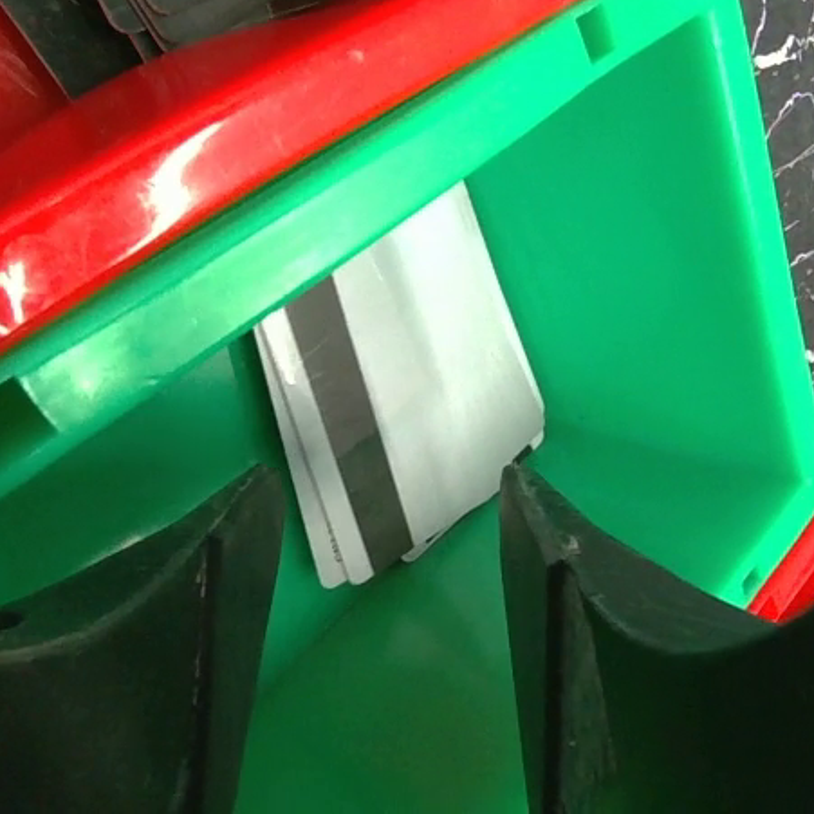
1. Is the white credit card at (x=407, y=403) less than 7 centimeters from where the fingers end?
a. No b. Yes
b. Yes
